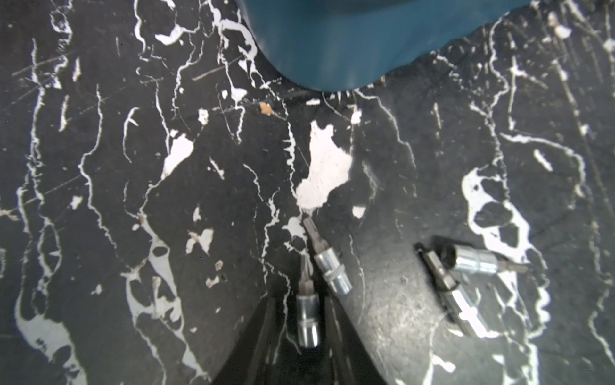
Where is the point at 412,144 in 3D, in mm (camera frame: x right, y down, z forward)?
(54, -20, 105)

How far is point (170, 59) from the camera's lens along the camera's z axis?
0.378 feet

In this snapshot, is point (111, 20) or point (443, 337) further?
point (111, 20)

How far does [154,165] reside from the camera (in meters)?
0.11

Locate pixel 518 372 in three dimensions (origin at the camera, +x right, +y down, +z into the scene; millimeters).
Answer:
(94, 74, 93)

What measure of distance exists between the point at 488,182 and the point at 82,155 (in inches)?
7.97

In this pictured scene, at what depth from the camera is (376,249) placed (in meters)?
0.10

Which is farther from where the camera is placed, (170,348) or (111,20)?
(111,20)

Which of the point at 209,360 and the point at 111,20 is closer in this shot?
the point at 209,360

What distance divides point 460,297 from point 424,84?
0.09 metres

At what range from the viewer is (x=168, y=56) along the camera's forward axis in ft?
0.38

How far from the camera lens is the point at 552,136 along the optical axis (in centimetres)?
10.3

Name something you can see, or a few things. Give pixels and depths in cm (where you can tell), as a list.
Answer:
- desktop (100, 166): 11.0 cm
- storage box (333, 39)

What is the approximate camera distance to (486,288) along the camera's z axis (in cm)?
9.7

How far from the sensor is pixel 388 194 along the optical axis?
103 mm

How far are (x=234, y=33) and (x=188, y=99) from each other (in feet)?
0.14

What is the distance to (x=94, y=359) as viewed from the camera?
3.89 inches
